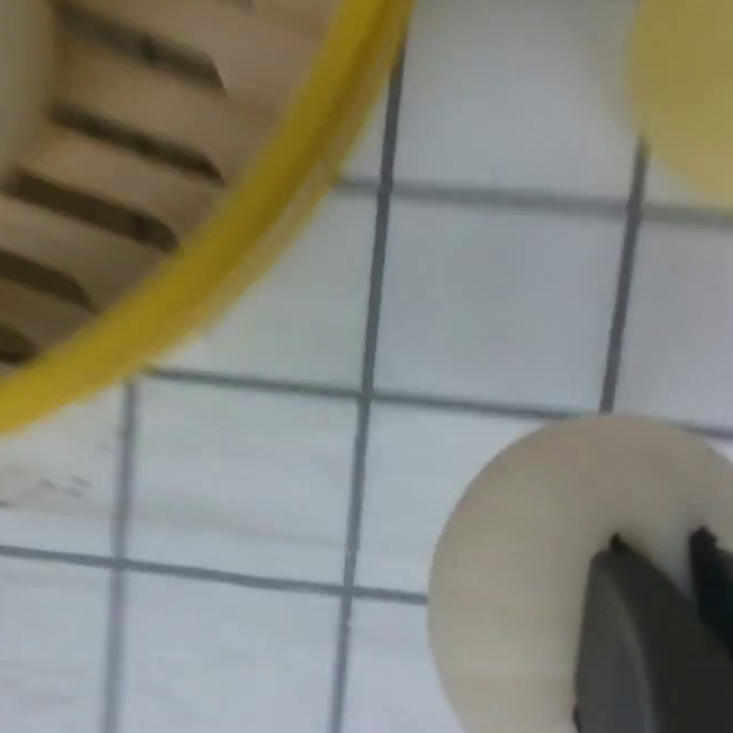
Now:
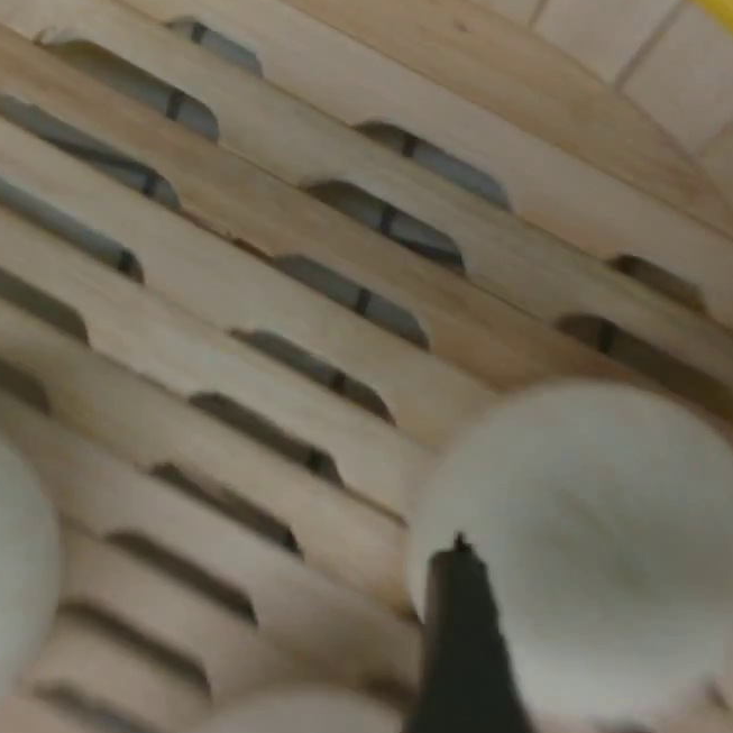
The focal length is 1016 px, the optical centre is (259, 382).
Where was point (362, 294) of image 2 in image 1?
out of view
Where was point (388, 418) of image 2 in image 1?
out of view
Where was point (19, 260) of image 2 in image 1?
out of view
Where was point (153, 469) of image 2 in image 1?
out of view
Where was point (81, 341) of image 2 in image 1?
out of view
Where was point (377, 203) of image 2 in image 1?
out of view
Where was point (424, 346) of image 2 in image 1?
out of view
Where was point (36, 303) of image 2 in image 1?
out of view
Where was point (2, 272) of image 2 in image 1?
out of view
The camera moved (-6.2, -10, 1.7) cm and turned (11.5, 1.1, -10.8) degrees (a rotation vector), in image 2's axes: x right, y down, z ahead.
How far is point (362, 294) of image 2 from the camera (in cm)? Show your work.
In image 1: out of view, so can't triangulate
Depth ≈ 16.6 cm
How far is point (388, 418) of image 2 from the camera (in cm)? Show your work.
In image 1: out of view, so can't triangulate
Depth ≈ 16.7 cm
